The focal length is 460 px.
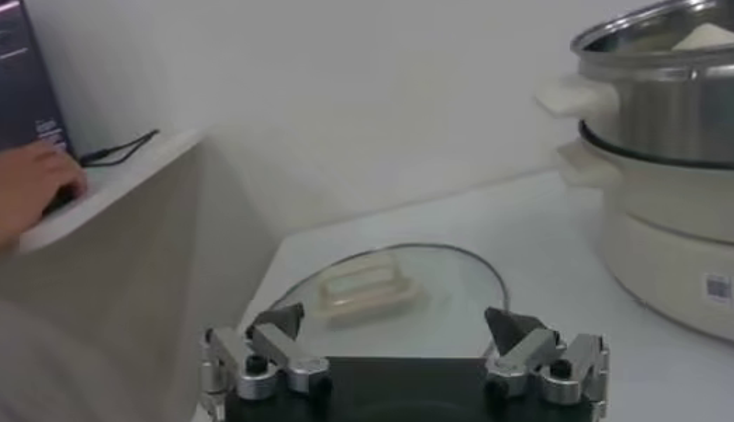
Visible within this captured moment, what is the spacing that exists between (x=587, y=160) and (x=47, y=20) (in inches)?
29.91

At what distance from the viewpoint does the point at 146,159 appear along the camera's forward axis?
1.950 feet

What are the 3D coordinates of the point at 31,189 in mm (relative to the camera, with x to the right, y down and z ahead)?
(-311, -20, 431)

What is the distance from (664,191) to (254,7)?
1.832 feet

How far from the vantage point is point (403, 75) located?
654 mm

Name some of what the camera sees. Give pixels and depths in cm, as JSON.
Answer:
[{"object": "lid", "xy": [376, 285], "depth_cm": 47.0}, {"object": "steamer", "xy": [706, 152], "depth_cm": 27.2}]

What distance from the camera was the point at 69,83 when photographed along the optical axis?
0.71m

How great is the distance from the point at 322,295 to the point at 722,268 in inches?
13.52

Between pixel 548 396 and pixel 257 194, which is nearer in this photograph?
pixel 548 396

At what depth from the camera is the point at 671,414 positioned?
0.992ft

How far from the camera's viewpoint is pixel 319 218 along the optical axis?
0.76m

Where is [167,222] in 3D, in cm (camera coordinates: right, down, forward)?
(-33.9, 1.9, 79.2)

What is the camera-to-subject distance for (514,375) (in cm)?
14.6

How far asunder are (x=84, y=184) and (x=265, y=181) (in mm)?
286

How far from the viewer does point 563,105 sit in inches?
13.03

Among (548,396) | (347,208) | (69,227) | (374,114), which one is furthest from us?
(347,208)

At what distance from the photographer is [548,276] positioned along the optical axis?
46.7 centimetres

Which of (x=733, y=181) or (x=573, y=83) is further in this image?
(x=573, y=83)
